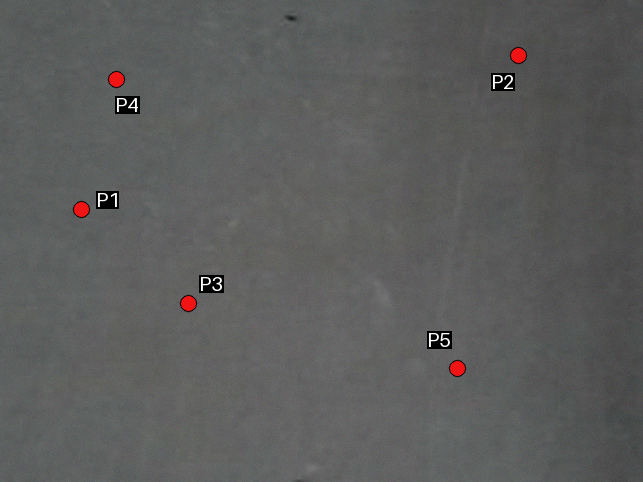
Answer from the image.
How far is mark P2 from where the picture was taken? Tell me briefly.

Roughly 48.0cm.

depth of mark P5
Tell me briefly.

43.7cm or so.

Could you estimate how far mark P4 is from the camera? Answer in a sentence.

Mark P4 sits about 44.3cm away.

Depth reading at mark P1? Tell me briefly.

Maybe 42.5cm.

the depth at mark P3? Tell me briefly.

Approximately 42.3cm.

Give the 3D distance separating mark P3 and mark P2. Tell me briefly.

~19.9cm

